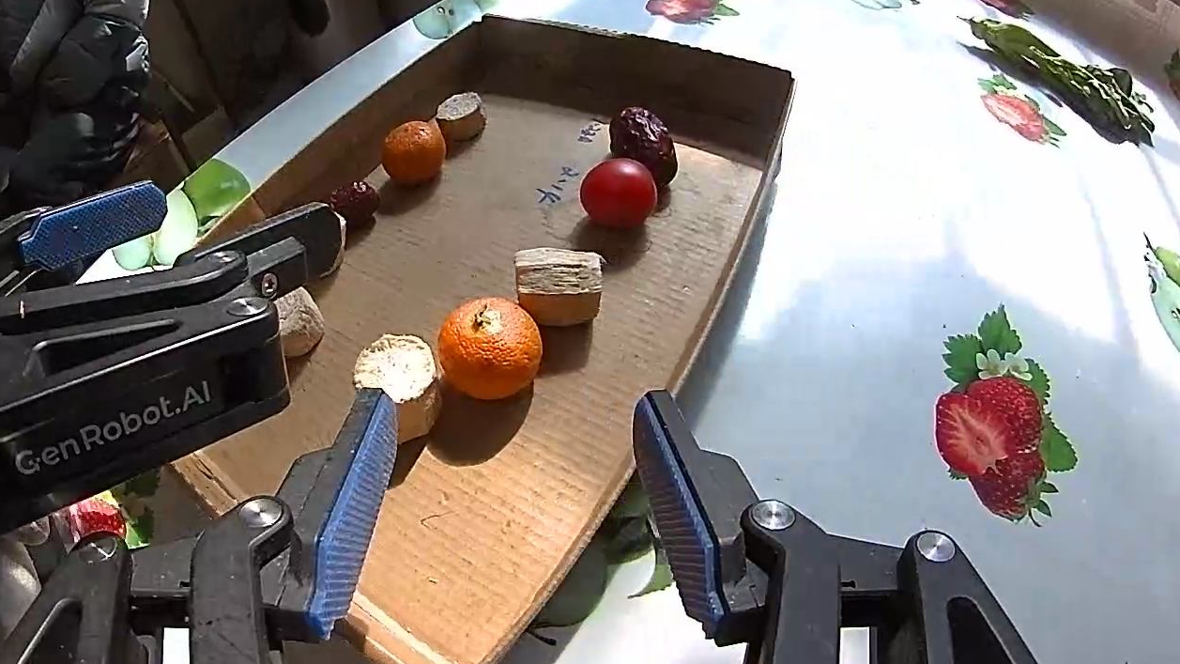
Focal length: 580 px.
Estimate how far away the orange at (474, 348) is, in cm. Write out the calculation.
True span ≈ 3.5 cm
Edges: (437, 348), (542, 348)
Span in pixels = 542 - 437 = 105 px
Distance = focal length * true span / span in pixels = 580 * 3.5 / 105 = 19.3 cm
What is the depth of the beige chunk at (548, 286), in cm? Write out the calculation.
True span ≈ 3.1 cm
Edges: (515, 286), (602, 286)
Span in pixels = 602 - 515 = 87 px
Distance = focal length * true span / span in pixels = 580 * 3.1 / 87 = 20.7 cm
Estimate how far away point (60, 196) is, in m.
0.765
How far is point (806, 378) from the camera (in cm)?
18.8
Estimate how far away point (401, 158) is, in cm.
28.1
